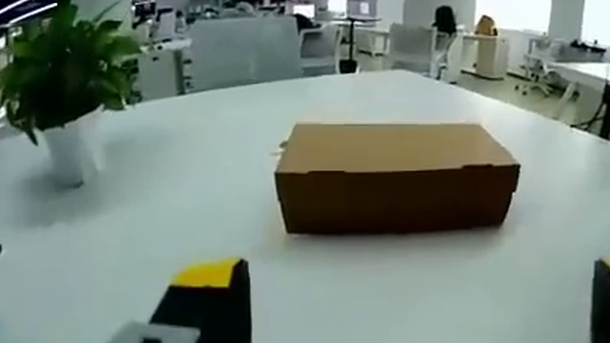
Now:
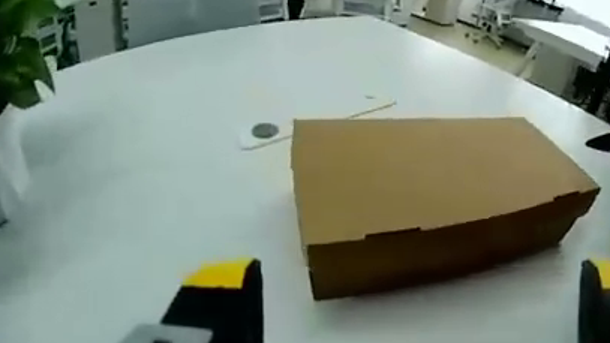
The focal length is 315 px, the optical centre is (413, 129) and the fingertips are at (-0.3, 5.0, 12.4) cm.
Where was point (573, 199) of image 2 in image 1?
[489, 172]
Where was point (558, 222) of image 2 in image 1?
[489, 198]
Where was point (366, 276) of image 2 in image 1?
[320, 213]
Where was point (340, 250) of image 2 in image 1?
[295, 183]
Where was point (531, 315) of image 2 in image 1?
[471, 272]
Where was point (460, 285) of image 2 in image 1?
[410, 240]
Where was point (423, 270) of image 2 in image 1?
[365, 218]
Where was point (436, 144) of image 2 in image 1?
[389, 136]
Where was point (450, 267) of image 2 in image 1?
[390, 221]
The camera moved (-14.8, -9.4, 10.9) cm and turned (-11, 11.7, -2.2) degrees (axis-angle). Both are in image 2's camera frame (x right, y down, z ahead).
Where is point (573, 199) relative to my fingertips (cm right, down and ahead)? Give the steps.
In image 1: (489, 172)
Lens distortion: too large to triangulate
Depth by eye ≈ 29.4 cm
Right of the camera ≈ 16.8 cm
Down from the camera ≈ 7.4 cm
Offset = (right, down, depth) − fingertips = (16.8, 7.4, 29.4) − (-0.3, 5.0, 12.4) = (17.1, 2.4, 17.0) cm
Would the fingertips close on that exact spot? no
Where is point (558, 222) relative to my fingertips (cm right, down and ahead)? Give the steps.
In image 1: (489, 198)
Lens distortion: too large to triangulate
Depth by eye ≈ 31.1 cm
Right of the camera ≈ 16.0 cm
Down from the camera ≈ 10.3 cm
Offset = (right, down, depth) − fingertips = (16.0, 10.3, 31.1) − (-0.3, 5.0, 12.4) = (16.3, 5.3, 18.7) cm
Would the fingertips close on that exact spot? no
